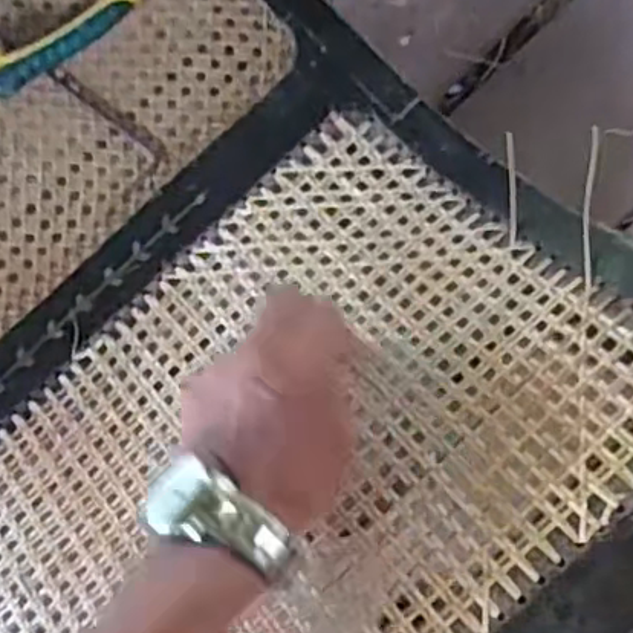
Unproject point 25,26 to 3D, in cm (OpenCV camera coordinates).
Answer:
(-18.5, -18.2, 59.4)

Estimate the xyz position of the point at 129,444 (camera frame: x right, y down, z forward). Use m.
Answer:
(-0.111, 0.077, 0.516)

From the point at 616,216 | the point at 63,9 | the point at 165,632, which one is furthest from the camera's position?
the point at 616,216

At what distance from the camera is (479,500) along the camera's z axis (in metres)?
0.42

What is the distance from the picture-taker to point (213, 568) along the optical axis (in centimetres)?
36.5

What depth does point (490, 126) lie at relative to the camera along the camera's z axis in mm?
1477

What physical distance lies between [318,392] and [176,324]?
171 mm

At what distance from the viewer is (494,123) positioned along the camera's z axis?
1.48 meters

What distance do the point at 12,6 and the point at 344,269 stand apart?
0.28m

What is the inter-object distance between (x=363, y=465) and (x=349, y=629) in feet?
0.28

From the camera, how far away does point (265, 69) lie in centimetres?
58.3

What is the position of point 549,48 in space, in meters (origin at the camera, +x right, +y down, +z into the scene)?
(0.371, -0.420, 1.434)

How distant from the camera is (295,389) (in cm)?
40.1

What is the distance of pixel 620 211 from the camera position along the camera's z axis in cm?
126.3

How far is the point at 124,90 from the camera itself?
22.95 inches

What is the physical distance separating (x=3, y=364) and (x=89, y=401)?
6.4 centimetres

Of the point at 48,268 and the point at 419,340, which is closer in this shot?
the point at 419,340

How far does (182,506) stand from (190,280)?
207 millimetres

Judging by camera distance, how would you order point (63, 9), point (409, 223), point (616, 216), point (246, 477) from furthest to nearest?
point (616, 216) → point (63, 9) → point (409, 223) → point (246, 477)

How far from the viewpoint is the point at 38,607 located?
48.3 cm

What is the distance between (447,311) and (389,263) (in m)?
0.05

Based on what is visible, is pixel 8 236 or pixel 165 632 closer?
pixel 165 632

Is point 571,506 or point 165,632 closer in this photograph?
point 165,632
